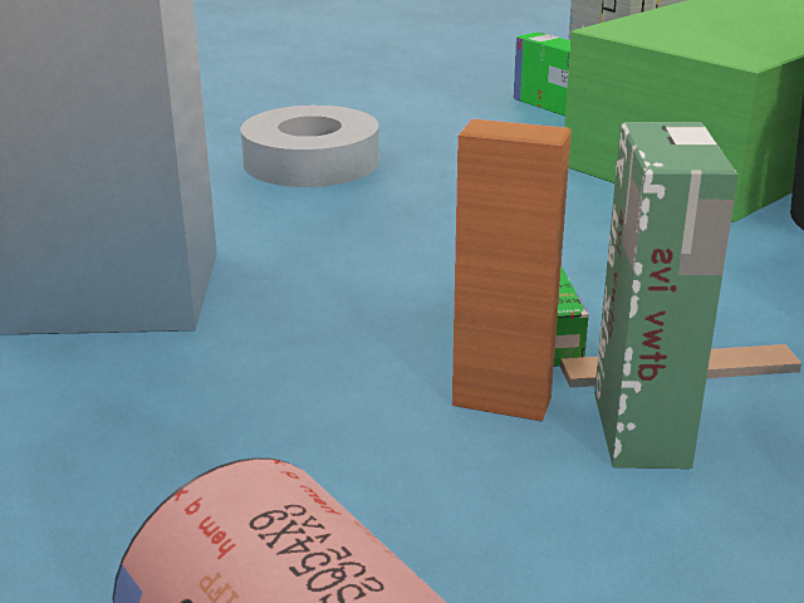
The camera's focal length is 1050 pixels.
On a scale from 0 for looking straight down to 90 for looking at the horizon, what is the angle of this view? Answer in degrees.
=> 62
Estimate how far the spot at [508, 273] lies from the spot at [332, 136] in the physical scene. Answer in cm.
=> 22.6
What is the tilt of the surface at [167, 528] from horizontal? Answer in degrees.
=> 34
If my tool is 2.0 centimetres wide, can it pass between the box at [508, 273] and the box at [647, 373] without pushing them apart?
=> nope
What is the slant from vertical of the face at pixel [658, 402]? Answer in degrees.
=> 0
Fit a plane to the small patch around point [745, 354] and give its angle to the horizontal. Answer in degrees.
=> 0
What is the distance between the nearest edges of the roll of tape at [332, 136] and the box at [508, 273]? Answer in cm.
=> 18.7
